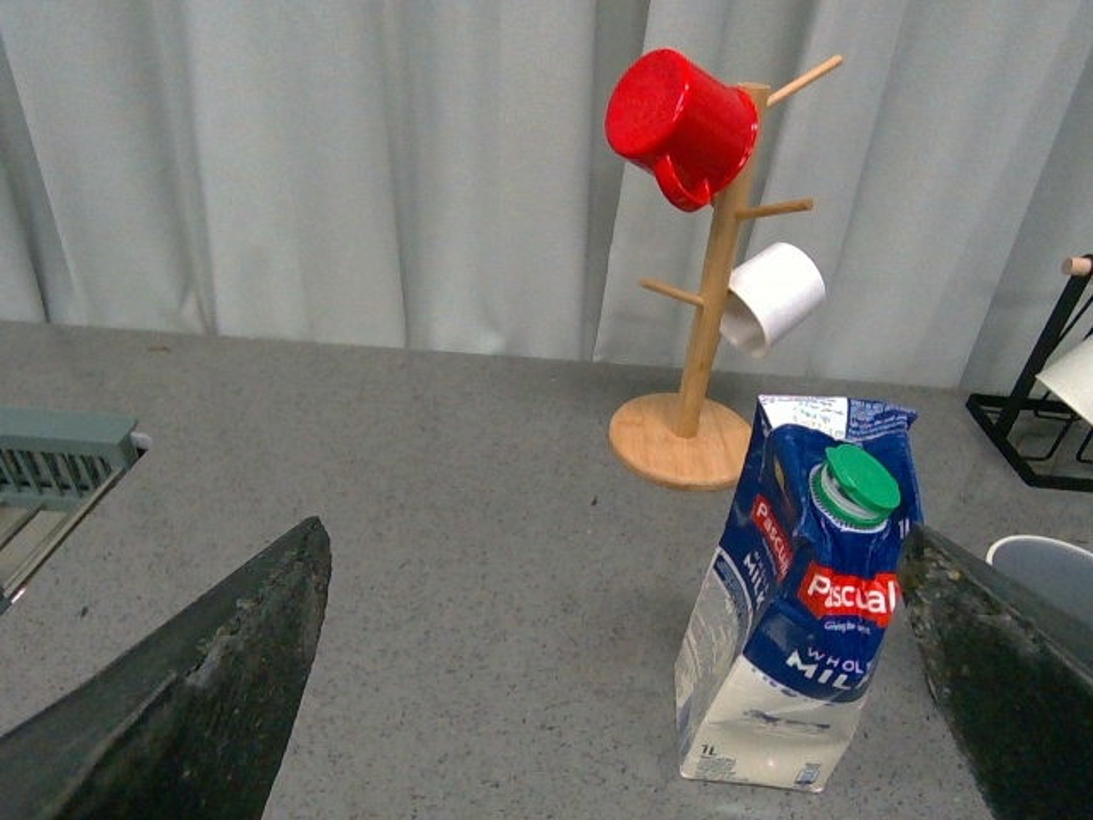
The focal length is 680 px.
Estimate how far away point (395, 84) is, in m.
0.595
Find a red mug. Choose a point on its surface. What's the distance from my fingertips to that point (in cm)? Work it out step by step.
Where the fingertips would meet: at (615, 544), depth ≈ 10.2 cm
Red mug: at (685, 127), depth ≈ 39.6 cm
Forward = object depth - fingertip depth = 39.6 - 10.2 = 29.4 cm
Right of the fingertips ≈ 7.1 cm
Down from the fingertips ≈ -18.9 cm
Total distance = √(forward² + right² + down²) = √(29.4² + 7.1² + (-18.9)²) = 35.7 cm
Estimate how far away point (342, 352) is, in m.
0.713
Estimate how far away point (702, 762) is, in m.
0.346
